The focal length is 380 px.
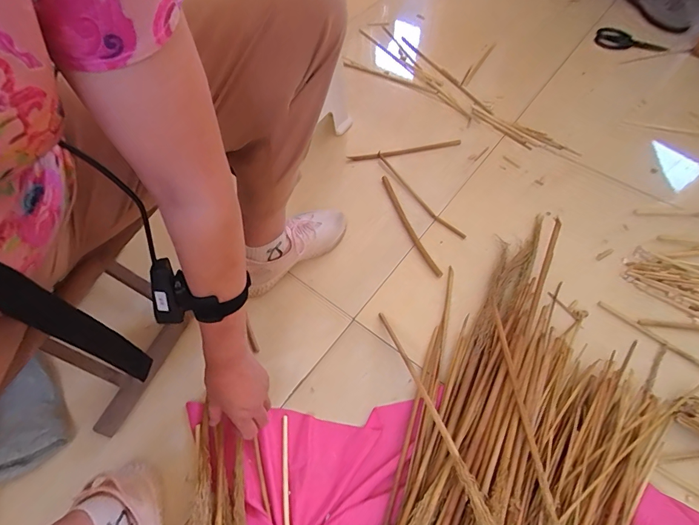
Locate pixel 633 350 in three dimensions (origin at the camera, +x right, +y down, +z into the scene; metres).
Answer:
(0.475, 0.147, 0.633)

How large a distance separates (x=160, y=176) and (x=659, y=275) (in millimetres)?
826

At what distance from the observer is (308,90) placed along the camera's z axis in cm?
40.9

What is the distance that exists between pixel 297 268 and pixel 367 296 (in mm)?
140

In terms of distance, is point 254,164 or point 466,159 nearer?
point 254,164

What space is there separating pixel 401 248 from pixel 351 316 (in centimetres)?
17.9

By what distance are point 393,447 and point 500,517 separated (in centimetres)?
15.9

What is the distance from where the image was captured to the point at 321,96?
1.401ft

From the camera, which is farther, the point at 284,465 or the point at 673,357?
the point at 673,357

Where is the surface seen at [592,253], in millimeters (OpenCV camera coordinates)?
(471, -17, 735)

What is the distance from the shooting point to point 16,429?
0.544 meters

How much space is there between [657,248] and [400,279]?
1.682ft

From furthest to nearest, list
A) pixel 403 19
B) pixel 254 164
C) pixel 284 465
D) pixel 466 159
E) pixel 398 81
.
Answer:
pixel 403 19, pixel 398 81, pixel 466 159, pixel 284 465, pixel 254 164

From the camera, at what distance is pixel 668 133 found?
95.0 cm

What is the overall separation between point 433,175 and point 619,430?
62.9cm

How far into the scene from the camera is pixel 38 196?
0.308 metres

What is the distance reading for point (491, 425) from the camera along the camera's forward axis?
0.520 meters

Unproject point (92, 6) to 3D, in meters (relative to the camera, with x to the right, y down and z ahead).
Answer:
(-0.129, -0.128, 0.190)

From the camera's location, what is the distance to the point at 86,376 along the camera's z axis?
590mm

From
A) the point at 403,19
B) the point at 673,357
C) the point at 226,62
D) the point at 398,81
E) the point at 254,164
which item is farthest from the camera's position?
the point at 403,19

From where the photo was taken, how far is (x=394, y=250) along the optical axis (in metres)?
0.752

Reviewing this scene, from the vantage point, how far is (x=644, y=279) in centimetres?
69.7

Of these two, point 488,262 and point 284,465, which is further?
point 488,262
